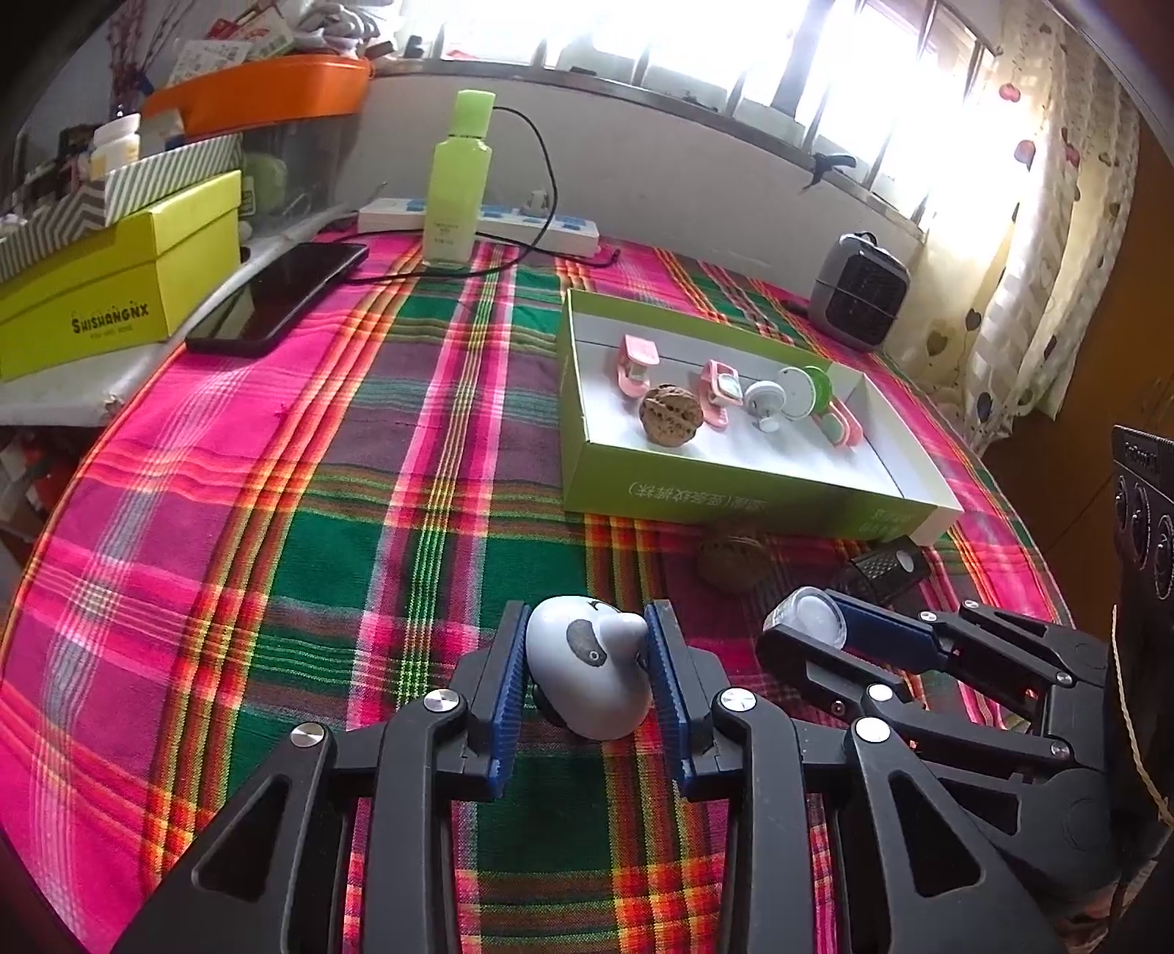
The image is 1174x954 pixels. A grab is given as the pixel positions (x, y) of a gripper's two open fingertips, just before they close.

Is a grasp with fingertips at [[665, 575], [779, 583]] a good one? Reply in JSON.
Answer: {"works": true}

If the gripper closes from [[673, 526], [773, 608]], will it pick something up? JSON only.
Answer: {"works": false, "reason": "blocked"}

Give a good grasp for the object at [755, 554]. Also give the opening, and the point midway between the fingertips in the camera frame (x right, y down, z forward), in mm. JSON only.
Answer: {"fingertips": [[670, 562], [773, 579]], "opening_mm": 47, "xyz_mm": [54, 29, 172]}

